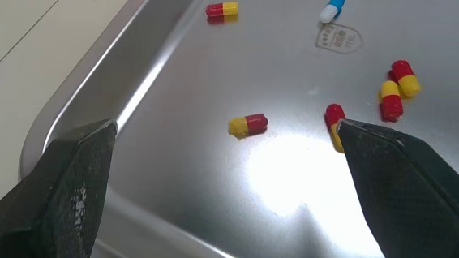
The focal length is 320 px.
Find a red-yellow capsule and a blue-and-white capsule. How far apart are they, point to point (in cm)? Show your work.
Red-yellow capsule: pixel (391, 99), depth ≈ 14.6 cm
Blue-and-white capsule: pixel (335, 5), depth ≈ 17.9 cm
Difference across the image ≈ 5.5 cm
Depth difference = 17.9 - 14.6 = 3.3 cm
Straight-line distance = √(difference across the image² + depth difference²) = √(5.5² + 3.3²) = 6.4 cm
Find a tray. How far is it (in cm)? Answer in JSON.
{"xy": [211, 212], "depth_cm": 13.9}
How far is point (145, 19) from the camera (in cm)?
17.6
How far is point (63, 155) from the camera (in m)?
0.07
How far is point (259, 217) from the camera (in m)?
0.14
